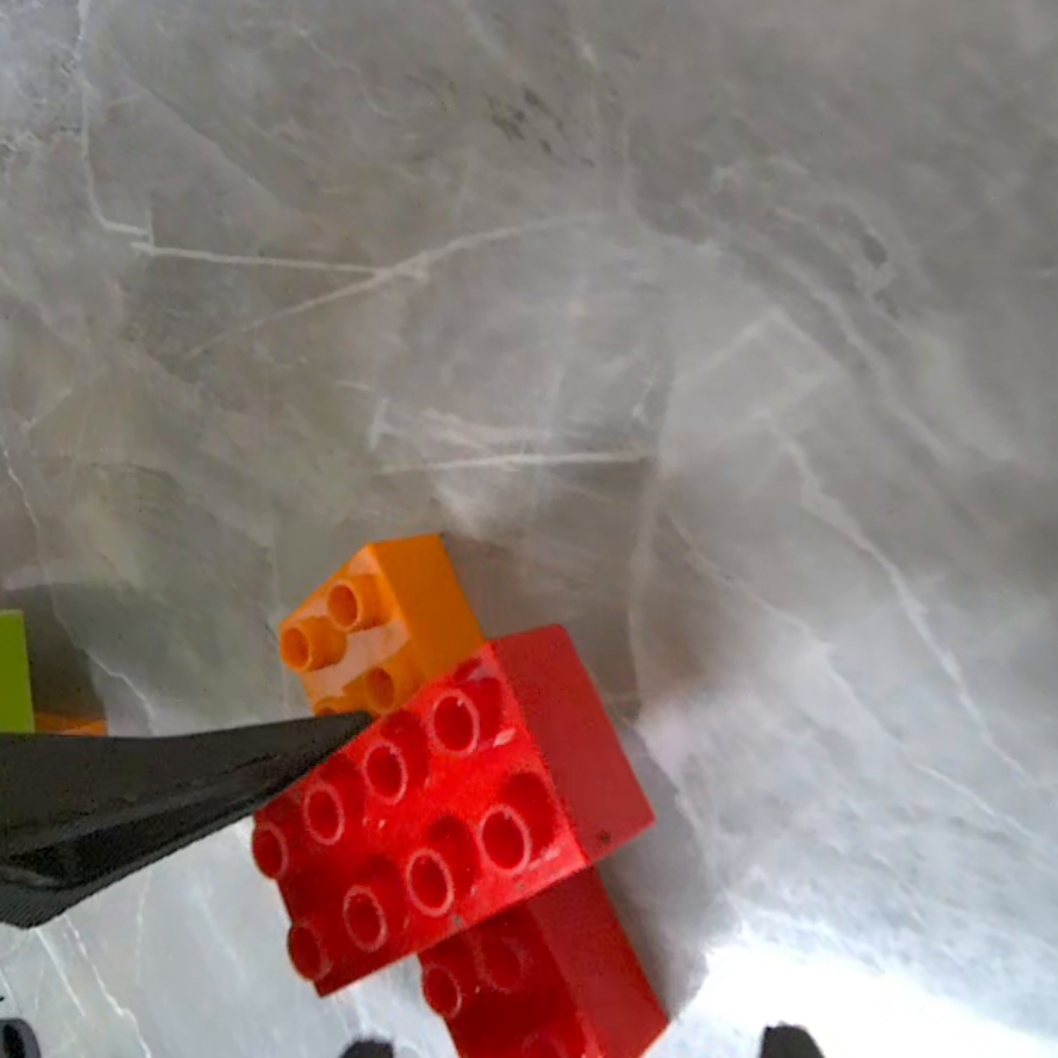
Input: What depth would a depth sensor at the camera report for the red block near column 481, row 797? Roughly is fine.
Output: About 14 cm.
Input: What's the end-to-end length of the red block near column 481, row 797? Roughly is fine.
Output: About 6 cm.
